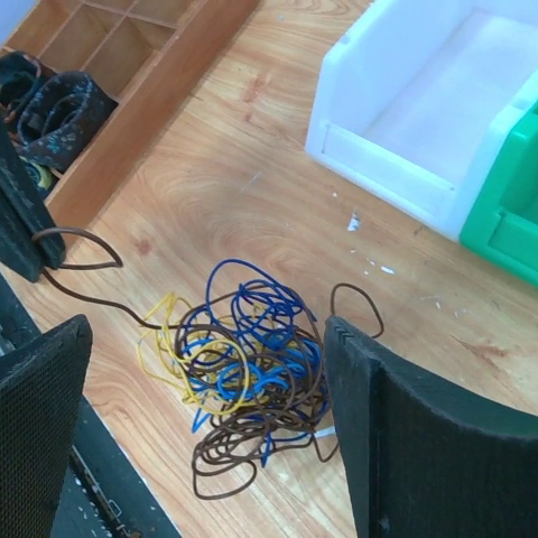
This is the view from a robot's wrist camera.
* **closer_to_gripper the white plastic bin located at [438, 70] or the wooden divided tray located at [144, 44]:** the white plastic bin
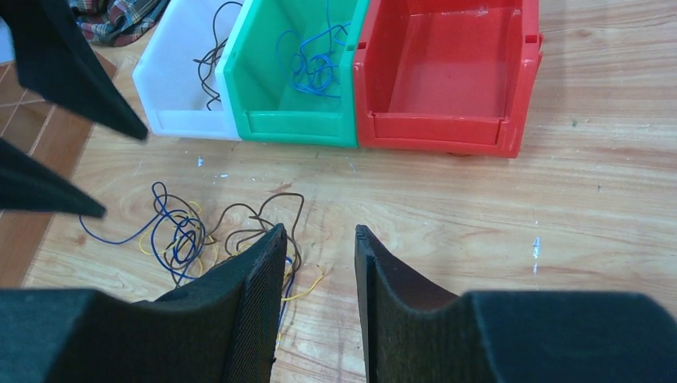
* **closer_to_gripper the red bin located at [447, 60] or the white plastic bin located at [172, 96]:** the red bin
